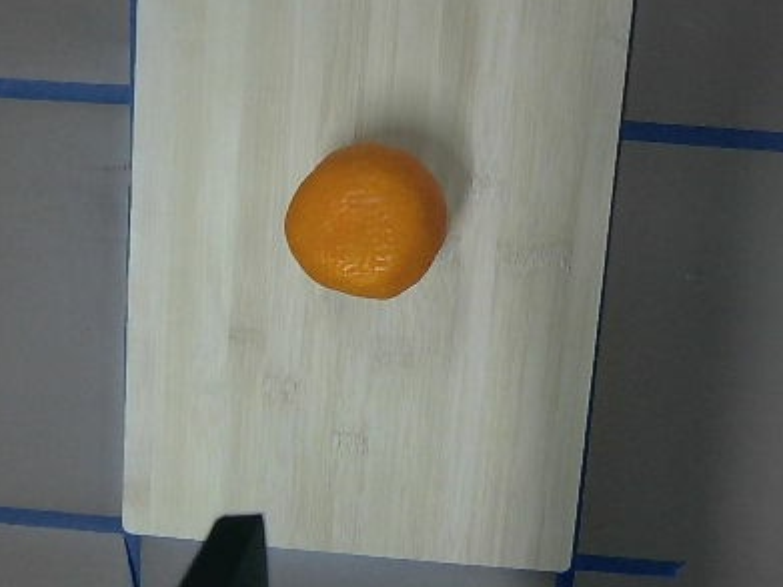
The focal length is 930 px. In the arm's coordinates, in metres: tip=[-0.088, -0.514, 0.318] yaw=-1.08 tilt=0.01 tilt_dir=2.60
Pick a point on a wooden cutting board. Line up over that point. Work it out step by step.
Wooden cutting board: pixel (409, 427)
Where the gripper would land: (505, 246)
Offset right in the image ~ -0.052 m
Offset up in the image ~ -0.095 m
Image right, in the arm's axes = (cos(yaw), sin(yaw)) = (cos(-1.08), sin(-1.08)) = (0.471, -0.882)
Image up, in the arm's axes = (-sin(yaw), cos(yaw)) = (0.882, 0.471)
Move = offset right * image right + offset up * image up = -0.052 * (0.471, -0.882) + (-0.095) * (0.882, 0.471) = (-0.108, 0.001) m
Goal = tip + move = (-0.088, -0.514) + (-0.108, 0.001) = (-0.196, -0.513) m
Distance to move = sqrt((-0.108)**2 + 0.001**2) = 0.108 m
Lined up already (within 0.02 m)? 0.108 >= 0.02, so no
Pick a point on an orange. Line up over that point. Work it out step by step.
Orange: pixel (369, 211)
Where the gripper would land: (505, 246)
Offset right in the image ~ -0.060 m
Offset up in the image ~ 0.028 m
Image right, in the arm's axes = (cos(yaw), sin(yaw)) = (cos(-1.08), sin(-1.08)) = (0.471, -0.882)
Image up, in the arm's axes = (-sin(yaw), cos(yaw)) = (0.882, 0.471)
Move = offset right * image right + offset up * image up = -0.060 * (0.471, -0.882) + 0.028 * (0.882, 0.471) = (-0.004, 0.066) m
Goal = tip + move = (-0.088, -0.514) + (-0.004, 0.066) = (-0.092, -0.448) m
Distance to move = sqrt((-0.004)**2 + 0.066**2) = 0.066 m
Lined up already (within 0.02 m)? 0.066 >= 0.02, so no
